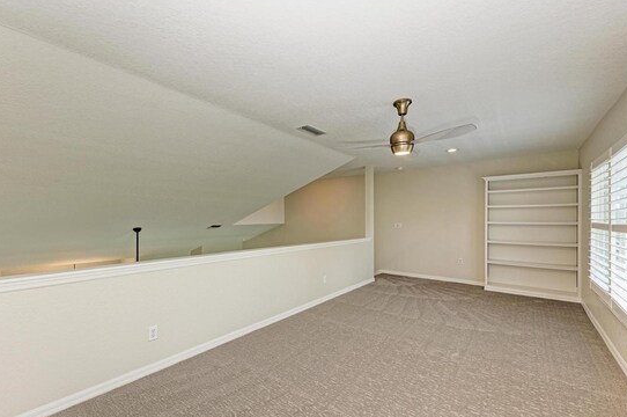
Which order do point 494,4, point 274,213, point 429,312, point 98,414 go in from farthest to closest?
1. point 274,213
2. point 429,312
3. point 98,414
4. point 494,4

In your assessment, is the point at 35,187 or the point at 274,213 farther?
the point at 274,213

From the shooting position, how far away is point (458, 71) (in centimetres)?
226

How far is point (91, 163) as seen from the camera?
281 cm

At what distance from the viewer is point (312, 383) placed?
2.39 metres

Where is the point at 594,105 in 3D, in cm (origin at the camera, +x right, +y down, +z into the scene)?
(276, -100, 303)

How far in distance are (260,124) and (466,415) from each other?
3115mm

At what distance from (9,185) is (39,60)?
1.46 meters

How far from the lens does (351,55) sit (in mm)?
2016

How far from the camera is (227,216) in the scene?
18.2ft

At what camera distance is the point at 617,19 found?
1.73 m

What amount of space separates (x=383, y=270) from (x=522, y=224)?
9.59 ft

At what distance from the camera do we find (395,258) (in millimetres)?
6903

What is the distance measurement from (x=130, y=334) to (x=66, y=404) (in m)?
0.57

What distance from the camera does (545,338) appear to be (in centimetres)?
326

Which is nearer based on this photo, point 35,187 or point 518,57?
point 518,57

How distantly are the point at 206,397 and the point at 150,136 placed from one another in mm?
2321

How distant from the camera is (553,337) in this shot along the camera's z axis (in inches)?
130

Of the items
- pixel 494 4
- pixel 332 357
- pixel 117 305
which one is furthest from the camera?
pixel 332 357

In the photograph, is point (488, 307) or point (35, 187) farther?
point (488, 307)

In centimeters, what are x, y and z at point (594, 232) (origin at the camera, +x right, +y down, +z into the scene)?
(337, 29, 365)

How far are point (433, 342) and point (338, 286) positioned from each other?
2.07m

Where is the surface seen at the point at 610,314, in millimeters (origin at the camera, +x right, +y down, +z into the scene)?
(3027, 1087, 3076)
